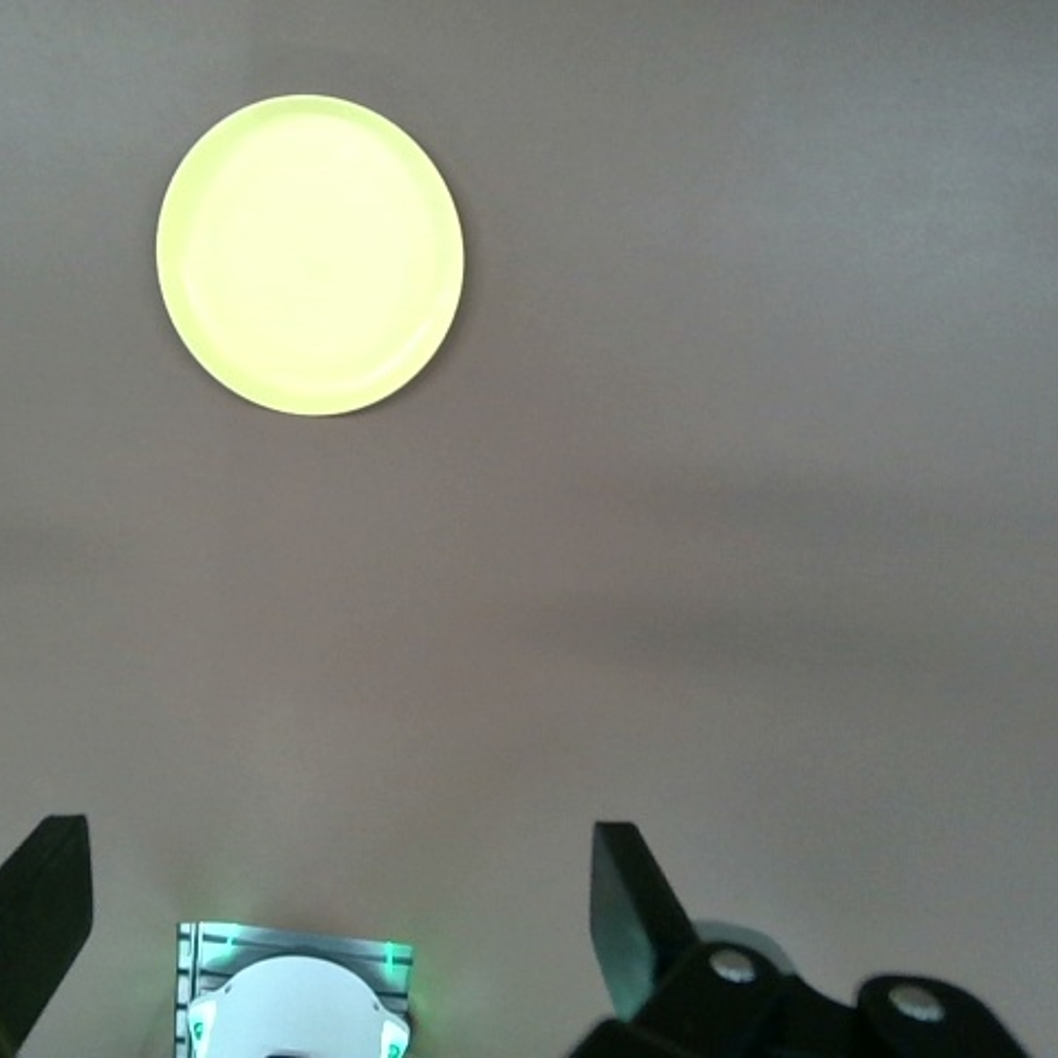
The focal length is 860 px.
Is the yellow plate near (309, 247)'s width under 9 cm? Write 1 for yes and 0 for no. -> 0
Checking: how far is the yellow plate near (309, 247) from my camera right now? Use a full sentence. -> The depth of the yellow plate near (309, 247) is 52.1 cm.
